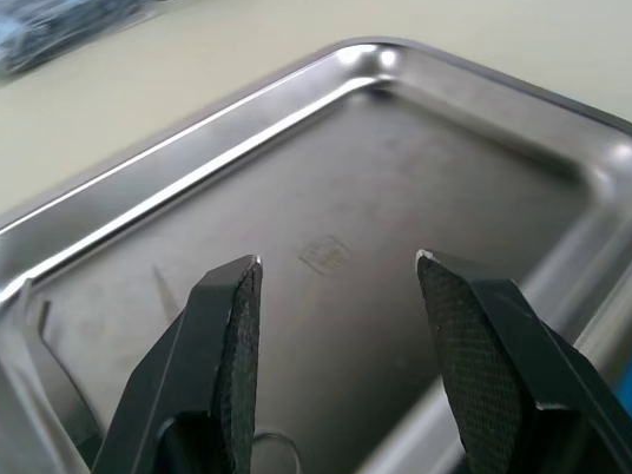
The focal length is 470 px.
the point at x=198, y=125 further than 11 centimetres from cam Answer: Yes.
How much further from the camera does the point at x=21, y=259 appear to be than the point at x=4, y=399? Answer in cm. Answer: About 4.7 centimetres further away.
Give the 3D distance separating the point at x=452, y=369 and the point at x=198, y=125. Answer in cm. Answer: The distance is about 20.9 centimetres.
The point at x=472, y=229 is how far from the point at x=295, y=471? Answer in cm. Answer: Just about 13.4 centimetres.
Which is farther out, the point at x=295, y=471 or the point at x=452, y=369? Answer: The farther one is the point at x=295, y=471.
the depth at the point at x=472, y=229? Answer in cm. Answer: Looks like 22.4 centimetres.
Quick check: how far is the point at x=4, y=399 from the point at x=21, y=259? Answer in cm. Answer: Estimated: 7.1 centimetres.
